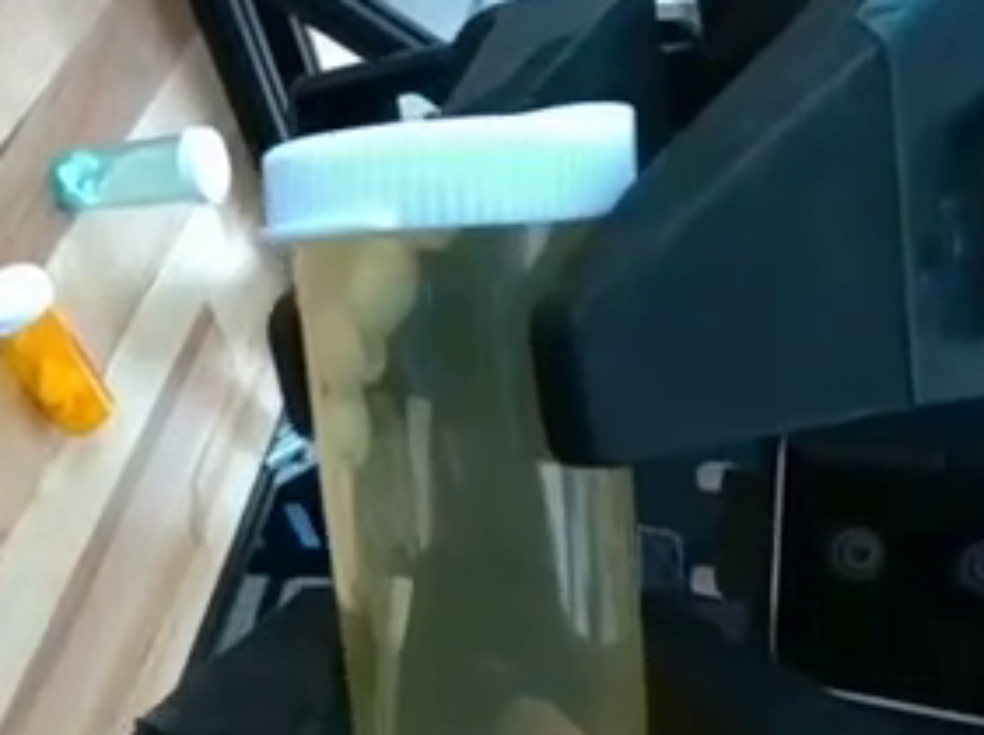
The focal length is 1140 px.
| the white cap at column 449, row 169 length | 2.7 cm |
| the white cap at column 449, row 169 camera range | 8.0 cm |
